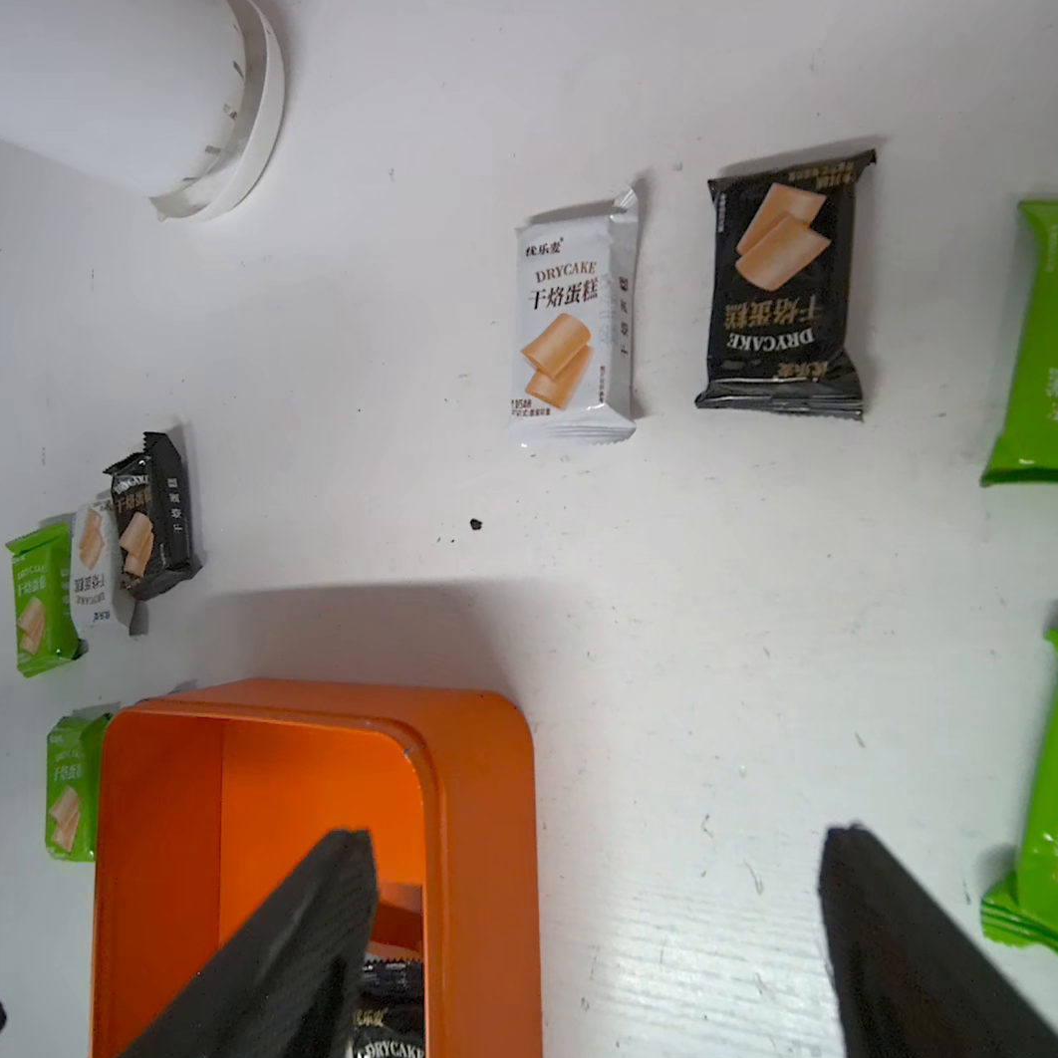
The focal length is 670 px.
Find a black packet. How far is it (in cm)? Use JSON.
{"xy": [777, 334], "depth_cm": 21.3}
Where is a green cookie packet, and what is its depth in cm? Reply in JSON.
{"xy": [40, 554], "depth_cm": 40.6}
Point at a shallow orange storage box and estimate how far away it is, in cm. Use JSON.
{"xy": [239, 770], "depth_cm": 32.8}
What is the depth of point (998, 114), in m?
0.202
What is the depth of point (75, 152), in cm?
31.1
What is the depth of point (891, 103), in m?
0.217
